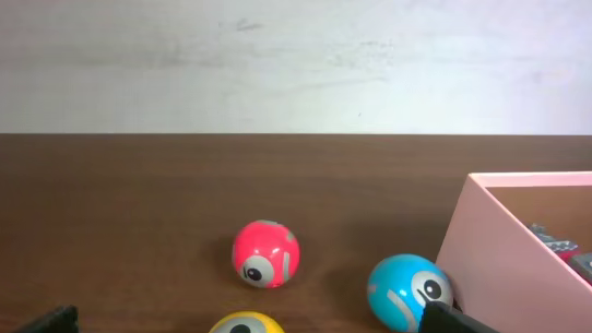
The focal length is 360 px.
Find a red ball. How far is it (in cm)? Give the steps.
Position in the image: (267, 247)
Opposite edges: (265, 221), (265, 287)
Size in the image = 287 - 221 = 66 px
True size ≈ 5.6 cm
Distance from the camera = focal length × true size / size in the image = 360 × 5.6 / 66 = 30.5 cm
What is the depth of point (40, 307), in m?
0.303
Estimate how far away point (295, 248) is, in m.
0.302
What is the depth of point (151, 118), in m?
0.614
